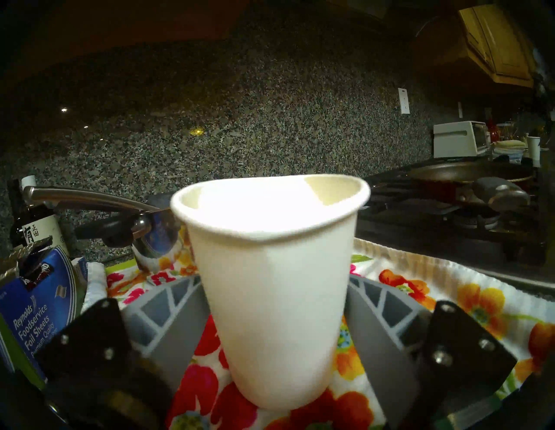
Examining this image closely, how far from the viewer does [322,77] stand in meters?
0.609

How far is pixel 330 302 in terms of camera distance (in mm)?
75

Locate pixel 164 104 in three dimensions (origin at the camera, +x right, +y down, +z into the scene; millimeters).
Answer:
(-246, -243, 423)

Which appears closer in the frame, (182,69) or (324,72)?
(182,69)

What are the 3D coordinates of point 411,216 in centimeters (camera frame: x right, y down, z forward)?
(19.4, 0.1, 29.0)

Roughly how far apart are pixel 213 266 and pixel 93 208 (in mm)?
173

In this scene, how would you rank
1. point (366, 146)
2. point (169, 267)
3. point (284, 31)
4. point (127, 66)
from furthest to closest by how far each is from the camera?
point (366, 146) > point (284, 31) > point (127, 66) > point (169, 267)

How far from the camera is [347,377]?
114mm

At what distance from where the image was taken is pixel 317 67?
59.8cm

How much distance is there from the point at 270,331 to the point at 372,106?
875mm

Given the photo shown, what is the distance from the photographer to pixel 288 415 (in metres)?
0.097

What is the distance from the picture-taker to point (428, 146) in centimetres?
97.3

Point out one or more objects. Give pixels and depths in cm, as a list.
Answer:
- floral cloth (419, 287): 17.2 cm

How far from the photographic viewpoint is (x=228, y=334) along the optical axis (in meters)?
0.080

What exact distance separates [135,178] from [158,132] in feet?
0.361

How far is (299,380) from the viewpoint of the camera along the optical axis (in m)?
0.084

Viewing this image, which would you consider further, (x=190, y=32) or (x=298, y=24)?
(x=298, y=24)

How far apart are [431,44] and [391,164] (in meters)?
0.613
